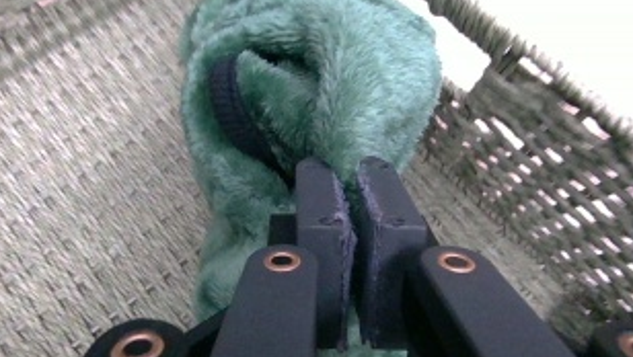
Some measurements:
(1) Could you estimate how far pixel (31, 271) is from the camera?
a) 50 millimeters b) 107 millimeters c) 229 millimeters
Solution: c)
(2) Could you estimate how far the green cloth at (319, 109) is from the camera?
a) 68 millimeters b) 123 millimeters
Solution: b)
(3) Could you estimate how far pixel (375, 275) is from the camera?
a) 82 millimeters b) 125 millimeters
Solution: a)
